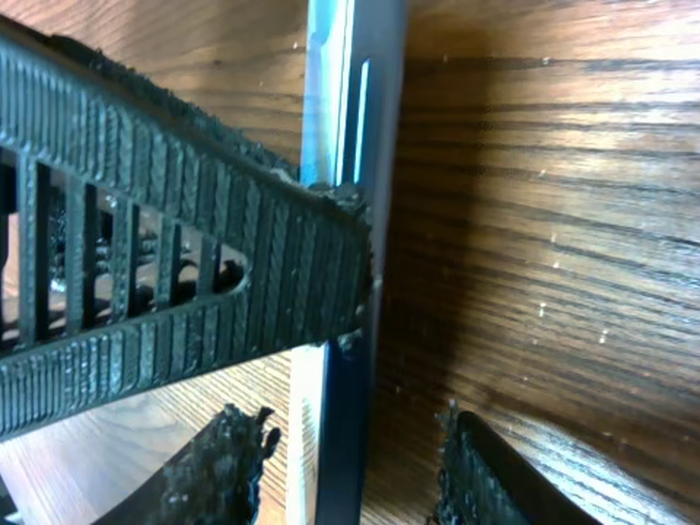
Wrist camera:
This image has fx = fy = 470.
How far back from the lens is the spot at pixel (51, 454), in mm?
About 395 millimetres
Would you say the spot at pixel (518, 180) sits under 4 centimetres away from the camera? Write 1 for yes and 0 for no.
0
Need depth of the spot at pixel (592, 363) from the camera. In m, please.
About 0.094 metres
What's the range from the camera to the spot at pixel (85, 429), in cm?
About 32.6 centimetres
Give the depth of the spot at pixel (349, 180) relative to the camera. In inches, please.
About 2.6 inches
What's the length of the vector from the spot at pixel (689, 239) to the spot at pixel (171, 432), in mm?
About 225 millimetres
